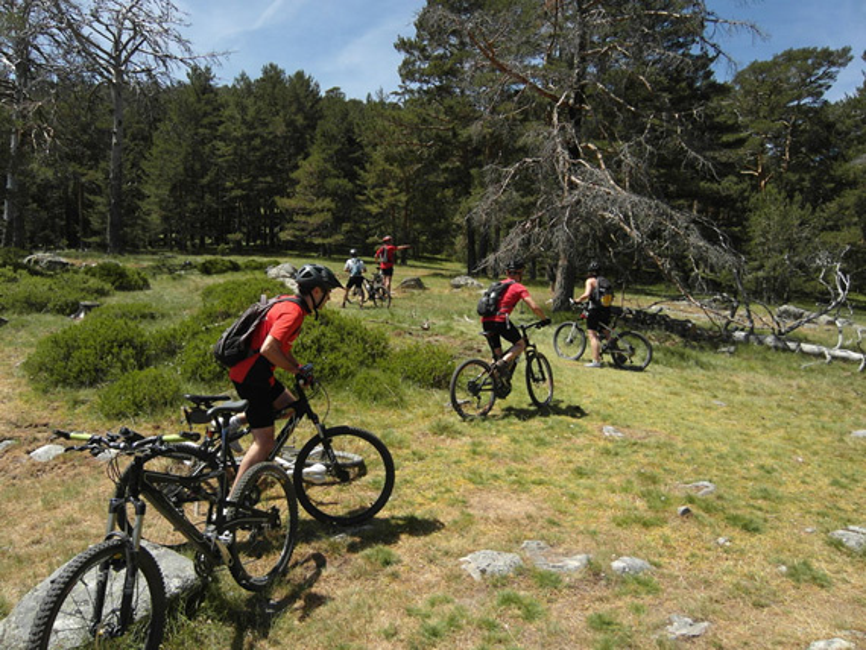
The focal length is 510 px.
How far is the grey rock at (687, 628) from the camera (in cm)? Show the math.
Edges: (667, 625), (704, 633)
Actual size: about 25.4 cm
Apparent size = sqrt((704 - 667)^2 + (633 - 625)^2) = 38 px
Distance from the camera = focal length * actual size / apparent size = 510 * 25.4 / 38 = 340.9 cm
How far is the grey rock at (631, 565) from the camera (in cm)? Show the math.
Edges: (610, 567), (653, 567)
Actual size: about 34.2 cm
Apparent size = 653 - 610 = 43 px
Distance from the camera = focal length * actual size / apparent size = 510 * 34.2 / 43 = 405.6 cm
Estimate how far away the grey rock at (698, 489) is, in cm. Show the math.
Edges: (681, 488), (716, 486)
Actual size: about 38.6 cm
Apparent size = sqrt((716 - 681)^2 + (488 - 486)^2) = 35 px
Distance from the camera = focal length * actual size / apparent size = 510 * 38.6 / 35 = 562.5 cm
